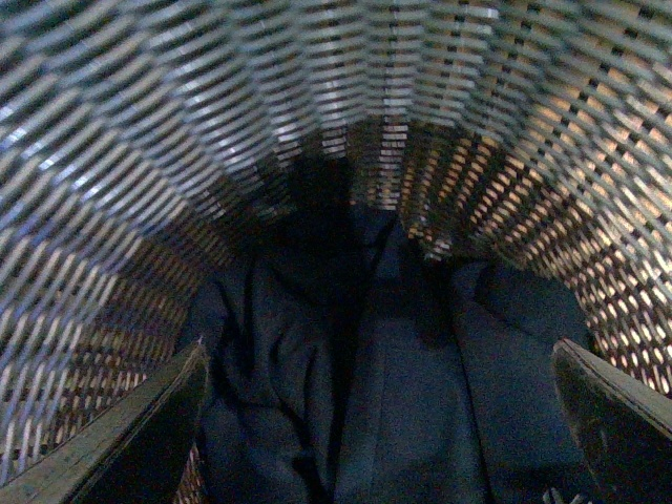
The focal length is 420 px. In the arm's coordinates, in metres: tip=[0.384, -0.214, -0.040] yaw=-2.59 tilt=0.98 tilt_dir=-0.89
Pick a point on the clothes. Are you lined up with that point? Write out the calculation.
Clothes: pixel (419, 421)
Where the gripper would land if it went straight down: (397, 415)
Error right in the image ~ 0.013 m
Error up in the image ~ -0.003 m
Image right, in the arm's axes = (cos(yaw), sin(yaw)) = (cos(-2.59), sin(-2.59)) = (-0.852, -0.524)
Image up, in the arm's axes = (-sin(yaw), cos(yaw)) = (0.524, -0.852)
Move = error right * image right + error up * image up = 0.013 * (-0.852, -0.524) + (-0.003) * (0.524, -0.852) = (-0.013, -0.004) m
Target = tip + move = (0.384, -0.214) + (-0.013, -0.004) = (0.371, -0.218) m
Distance to move = sqrt((-0.013)**2 + (-0.004)**2) = 0.014 m
Lined up (within 0.02 m)? 0.014 < 0.02, so yes
